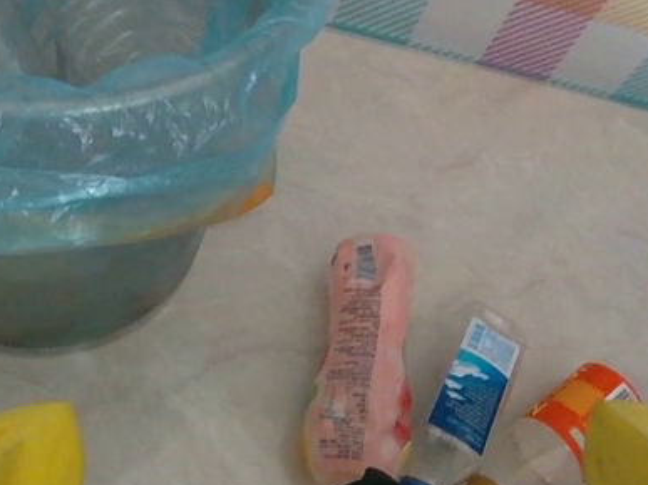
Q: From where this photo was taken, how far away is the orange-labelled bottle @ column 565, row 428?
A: 44.5cm or so.
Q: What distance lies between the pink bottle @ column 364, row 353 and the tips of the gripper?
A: 34.5cm away.
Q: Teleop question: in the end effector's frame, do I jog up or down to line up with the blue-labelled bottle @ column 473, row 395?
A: Go down.
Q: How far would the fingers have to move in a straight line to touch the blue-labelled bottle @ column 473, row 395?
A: Approximately 37.6cm.
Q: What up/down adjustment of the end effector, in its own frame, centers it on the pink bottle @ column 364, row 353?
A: Move 21.3cm down.
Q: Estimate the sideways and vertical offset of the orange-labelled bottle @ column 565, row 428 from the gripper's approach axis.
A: You'd move 16.1cm right and 27.0cm down.
